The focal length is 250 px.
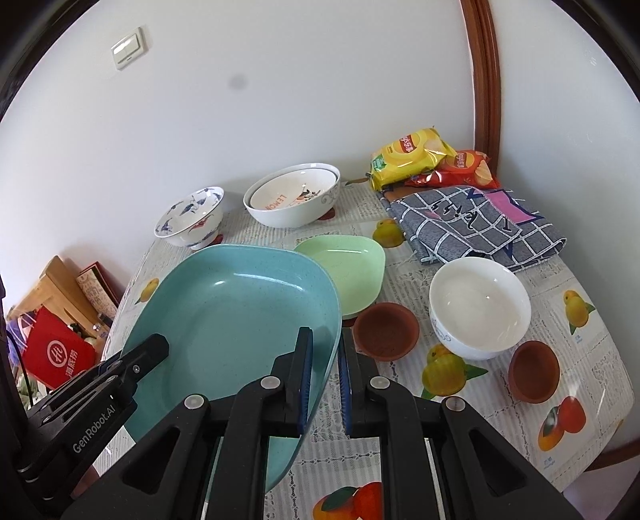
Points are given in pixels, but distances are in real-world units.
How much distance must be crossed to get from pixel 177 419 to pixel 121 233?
2.592ft

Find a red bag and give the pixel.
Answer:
[56,352]

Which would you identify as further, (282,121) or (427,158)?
(282,121)

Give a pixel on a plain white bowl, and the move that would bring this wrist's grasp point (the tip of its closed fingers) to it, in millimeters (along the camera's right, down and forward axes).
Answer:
(480,304), offset (184, 2, 121)

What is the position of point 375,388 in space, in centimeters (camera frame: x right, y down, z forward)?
(1.7, 3.8, 7.4)

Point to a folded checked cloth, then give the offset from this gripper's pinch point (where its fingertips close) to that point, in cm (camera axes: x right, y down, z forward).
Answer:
[476,224], offset (24.2, -11.3, 20.9)

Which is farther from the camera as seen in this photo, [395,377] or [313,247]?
[313,247]

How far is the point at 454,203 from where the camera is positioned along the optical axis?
0.359 m

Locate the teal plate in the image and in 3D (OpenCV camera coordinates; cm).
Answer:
(232, 312), at (-6.2, 2.7, 15.4)

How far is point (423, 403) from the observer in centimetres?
6.9

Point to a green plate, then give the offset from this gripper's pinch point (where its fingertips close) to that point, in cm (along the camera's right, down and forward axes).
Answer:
[348, 268], offset (3.3, -4.2, 23.3)

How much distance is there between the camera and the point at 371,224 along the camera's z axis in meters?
0.419

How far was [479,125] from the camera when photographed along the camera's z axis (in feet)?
1.568

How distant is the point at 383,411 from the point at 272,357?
83mm

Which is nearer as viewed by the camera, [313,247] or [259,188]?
[313,247]

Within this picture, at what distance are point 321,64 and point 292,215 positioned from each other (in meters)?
0.349

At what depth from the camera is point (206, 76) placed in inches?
13.90

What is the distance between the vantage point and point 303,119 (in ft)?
1.548

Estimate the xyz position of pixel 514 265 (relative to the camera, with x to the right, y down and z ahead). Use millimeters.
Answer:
(276, -11, 283)

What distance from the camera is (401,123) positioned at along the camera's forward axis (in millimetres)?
498

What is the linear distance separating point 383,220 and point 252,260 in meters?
0.309

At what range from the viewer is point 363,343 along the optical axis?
0.839 feet
